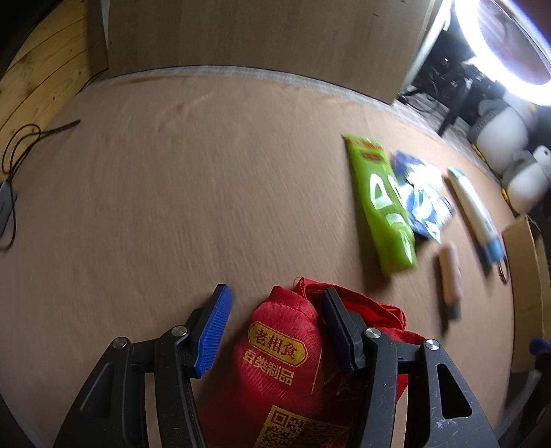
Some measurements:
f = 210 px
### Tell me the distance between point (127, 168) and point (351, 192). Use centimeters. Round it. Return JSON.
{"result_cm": 20}

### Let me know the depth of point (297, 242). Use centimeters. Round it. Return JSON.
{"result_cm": 14}

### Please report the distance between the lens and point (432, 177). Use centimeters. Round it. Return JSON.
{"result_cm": 19}

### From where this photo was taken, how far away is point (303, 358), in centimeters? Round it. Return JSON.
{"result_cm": 8}

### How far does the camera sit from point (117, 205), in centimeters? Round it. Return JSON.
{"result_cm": 13}

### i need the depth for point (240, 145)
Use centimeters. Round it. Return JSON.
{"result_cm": 17}

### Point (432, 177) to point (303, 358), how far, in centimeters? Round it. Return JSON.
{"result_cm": 23}

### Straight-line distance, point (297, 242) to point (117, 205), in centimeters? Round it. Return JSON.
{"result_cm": 14}

